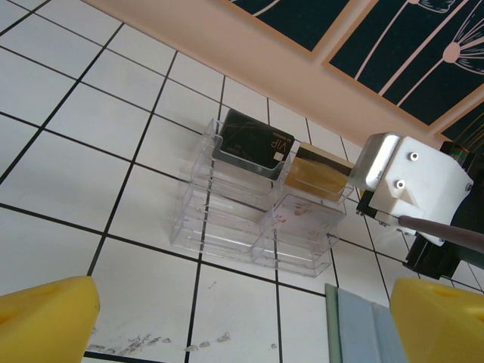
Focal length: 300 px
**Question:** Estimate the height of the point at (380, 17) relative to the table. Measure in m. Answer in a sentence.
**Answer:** It's 0.220 m up.

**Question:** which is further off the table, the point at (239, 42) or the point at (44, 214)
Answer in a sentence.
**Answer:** It's the point at (239, 42).

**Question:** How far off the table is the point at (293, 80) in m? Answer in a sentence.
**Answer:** Its height is 0.046 m.

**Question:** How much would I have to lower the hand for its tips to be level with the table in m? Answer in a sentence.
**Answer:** The drop is 0.199 m.

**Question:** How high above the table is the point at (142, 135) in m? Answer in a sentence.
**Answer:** It's 0.000 m up.

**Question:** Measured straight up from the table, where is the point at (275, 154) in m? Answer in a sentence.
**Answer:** It's 0.097 m up.

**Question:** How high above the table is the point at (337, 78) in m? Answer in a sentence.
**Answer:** Its height is 0.094 m.

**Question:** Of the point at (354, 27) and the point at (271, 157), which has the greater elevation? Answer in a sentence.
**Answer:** The point at (354, 27) is higher.

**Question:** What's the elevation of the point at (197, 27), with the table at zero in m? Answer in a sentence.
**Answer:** It's 0.043 m up.

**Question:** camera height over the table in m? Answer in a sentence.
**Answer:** It's 0.279 m up.

